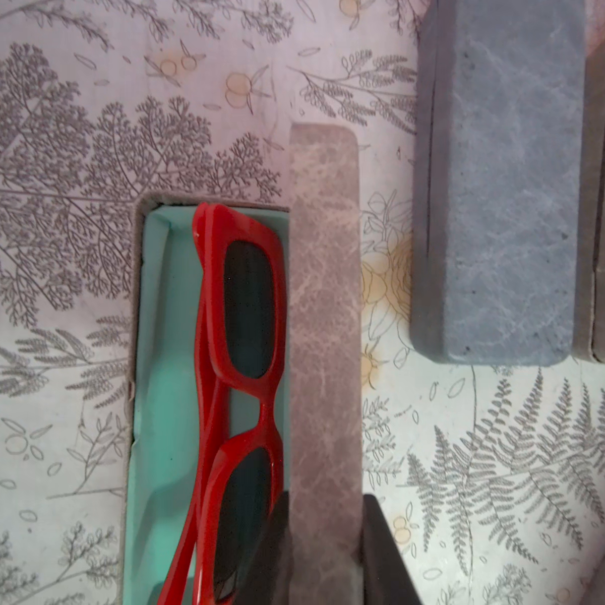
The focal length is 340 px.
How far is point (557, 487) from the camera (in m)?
0.192
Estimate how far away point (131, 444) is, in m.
0.145
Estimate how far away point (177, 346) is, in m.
0.148
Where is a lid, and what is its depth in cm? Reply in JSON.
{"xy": [323, 315], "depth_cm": 7.9}
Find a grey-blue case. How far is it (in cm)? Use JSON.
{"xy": [505, 184], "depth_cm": 14.5}
